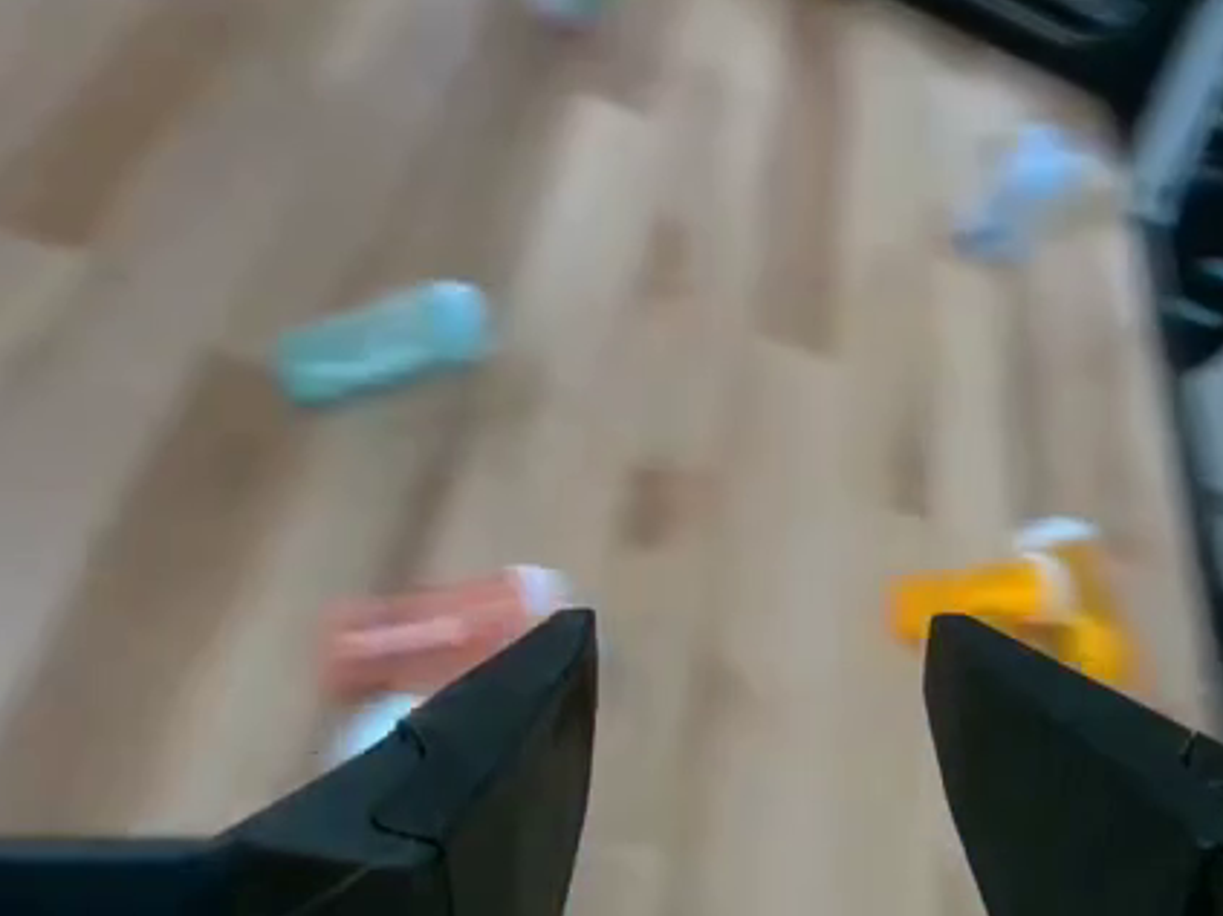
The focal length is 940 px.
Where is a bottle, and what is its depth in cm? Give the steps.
Pixel: (414, 333)
Opposite edges: (275, 374), (486, 312)
Span in pixels = sqrt((486 - 275)^2 + (374 - 312)^2) = 220 px
Physical span: about 6.9 cm
Depth = focal length * physical span / span in pixels = 940 * 6.9 / 220 = 29.5 cm
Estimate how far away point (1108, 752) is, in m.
0.072
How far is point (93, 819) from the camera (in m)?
0.224
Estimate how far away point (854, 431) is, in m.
0.377
